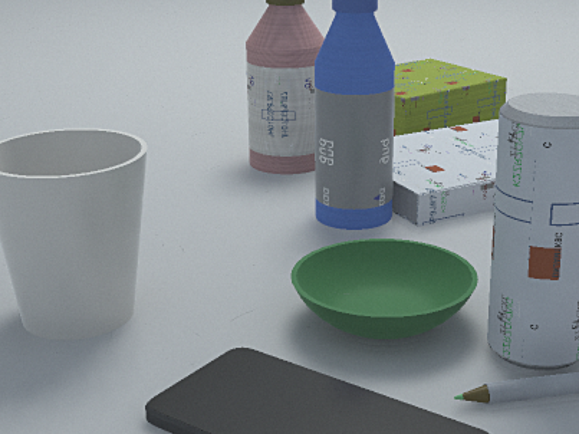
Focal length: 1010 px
How much distance separates the camera from the pen located at 575,382?
A: 13.0 inches
B: 19.0 inches
C: 27.9 inches
D: 40.9 inches
Answer: B
Compare the surface at 289,398 with the surface at 104,122: which one is closer to the camera?
A: the surface at 289,398
B: the surface at 104,122
Answer: A
What's farther from the viewpoint: the surface at 256,355 or the surface at 331,224?
A: the surface at 256,355
B: the surface at 331,224
Answer: B
